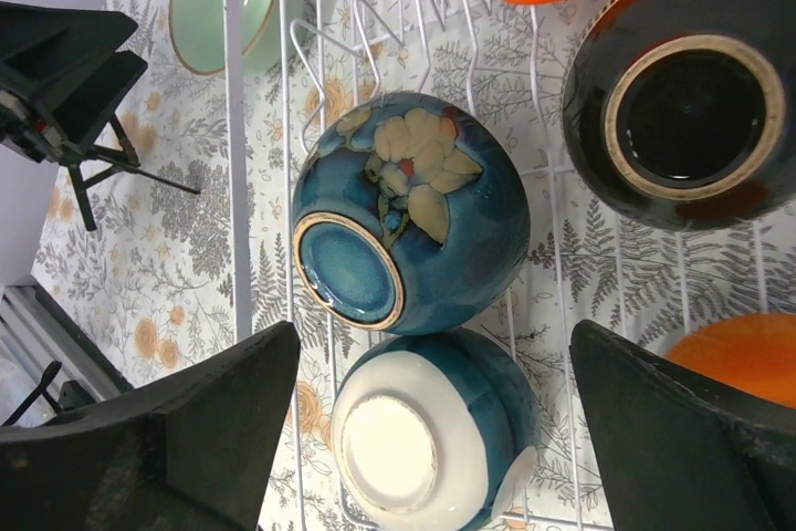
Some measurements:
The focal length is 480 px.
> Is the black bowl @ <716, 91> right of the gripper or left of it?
Right
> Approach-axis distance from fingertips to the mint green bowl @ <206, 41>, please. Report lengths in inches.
About 11.3 in
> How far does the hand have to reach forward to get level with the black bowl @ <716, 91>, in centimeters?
About 5.8 cm
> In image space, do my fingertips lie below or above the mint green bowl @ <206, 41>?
Below
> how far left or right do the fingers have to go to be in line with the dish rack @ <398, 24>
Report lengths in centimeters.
2.7 cm left
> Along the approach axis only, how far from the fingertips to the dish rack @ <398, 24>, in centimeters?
About 27.3 cm
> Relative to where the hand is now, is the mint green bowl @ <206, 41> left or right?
Left
